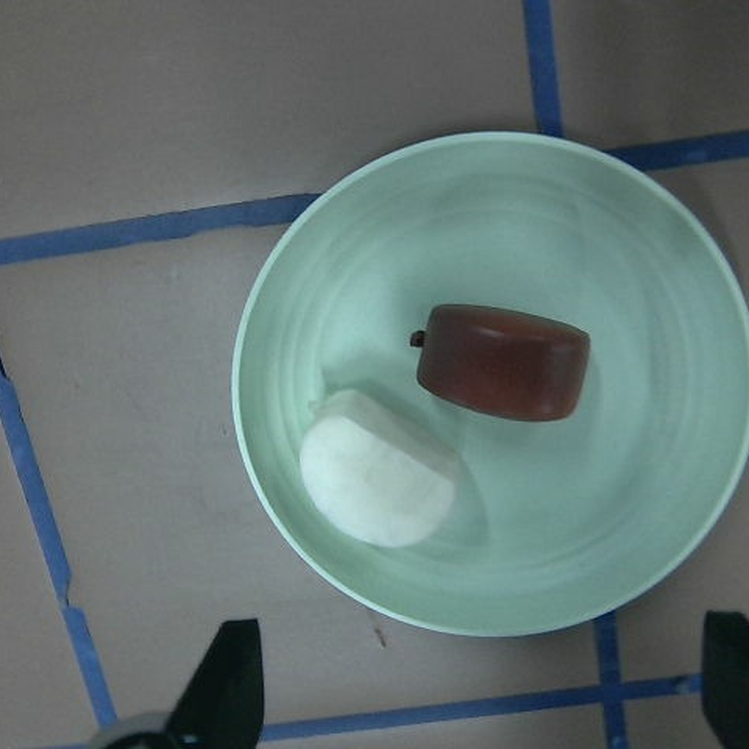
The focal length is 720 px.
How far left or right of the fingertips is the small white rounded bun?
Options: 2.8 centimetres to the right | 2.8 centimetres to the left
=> 2.8 centimetres to the left
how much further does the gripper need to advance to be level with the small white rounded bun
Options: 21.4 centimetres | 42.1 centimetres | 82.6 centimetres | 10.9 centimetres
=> 10.9 centimetres
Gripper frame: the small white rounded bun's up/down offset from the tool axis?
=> 0.9 centimetres up
